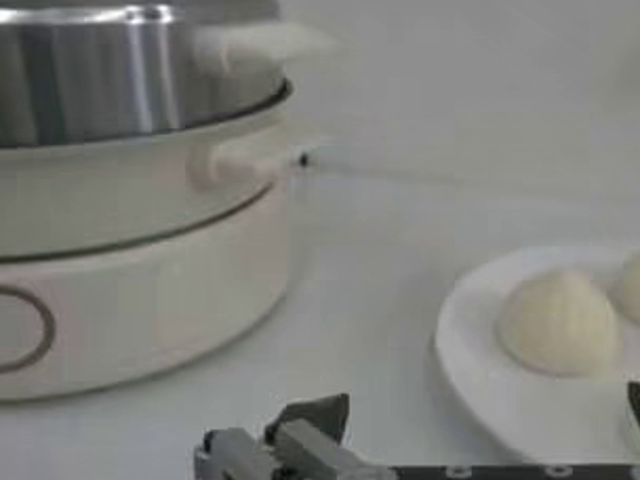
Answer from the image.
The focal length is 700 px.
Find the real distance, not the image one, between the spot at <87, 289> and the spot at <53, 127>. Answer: 8.7 cm
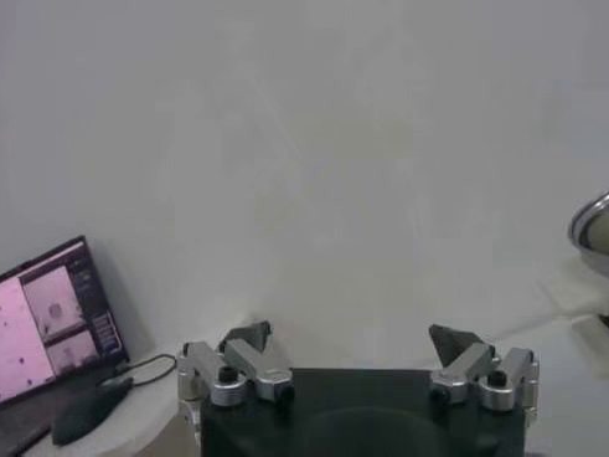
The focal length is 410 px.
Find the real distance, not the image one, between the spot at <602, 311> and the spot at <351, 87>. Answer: 49.4 cm
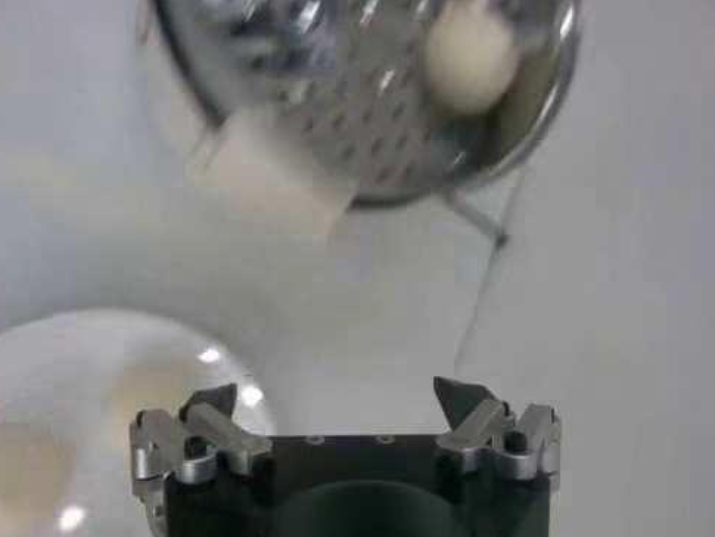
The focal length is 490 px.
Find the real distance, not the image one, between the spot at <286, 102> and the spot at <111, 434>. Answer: 30.2 cm
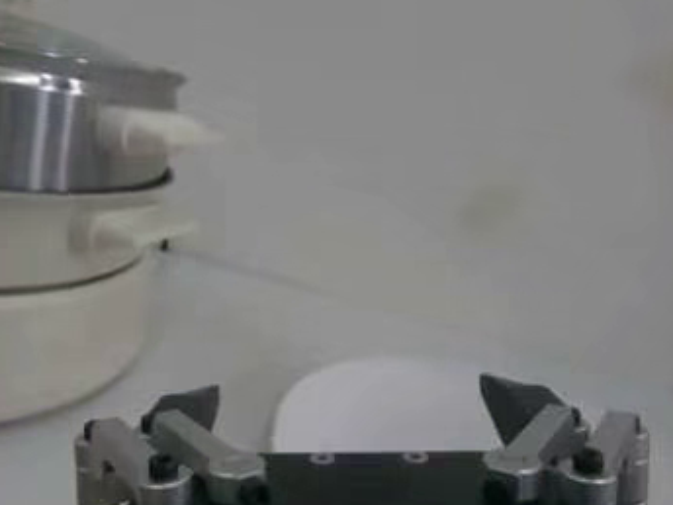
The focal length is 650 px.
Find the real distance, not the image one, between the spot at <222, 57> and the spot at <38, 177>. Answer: 44.7 cm
